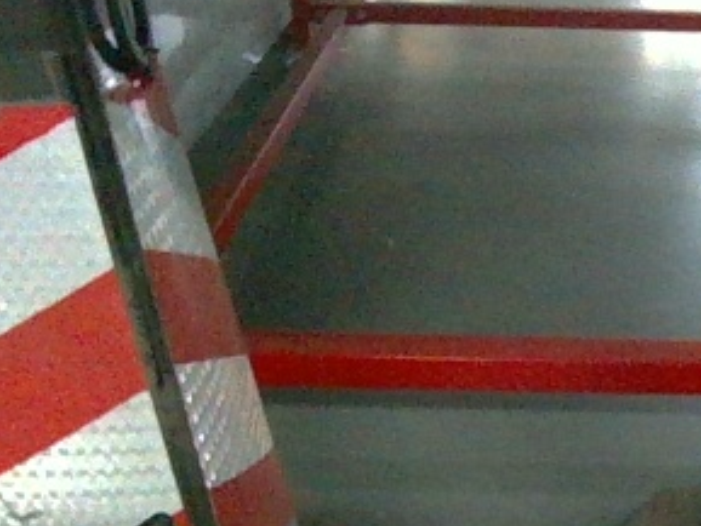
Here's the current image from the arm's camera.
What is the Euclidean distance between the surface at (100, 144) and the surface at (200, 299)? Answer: Straight line: 11.8 centimeters.
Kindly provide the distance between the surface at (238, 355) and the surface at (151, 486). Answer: Close to 11.7 centimeters.
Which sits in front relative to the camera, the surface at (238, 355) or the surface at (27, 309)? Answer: The surface at (27, 309) is the nearer one.
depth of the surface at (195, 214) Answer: Close to 55.0 centimeters.
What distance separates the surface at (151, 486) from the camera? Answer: The surface at (151, 486) sits about 49.5 centimeters away.
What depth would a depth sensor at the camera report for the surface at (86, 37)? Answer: It's 43.4 centimeters away.
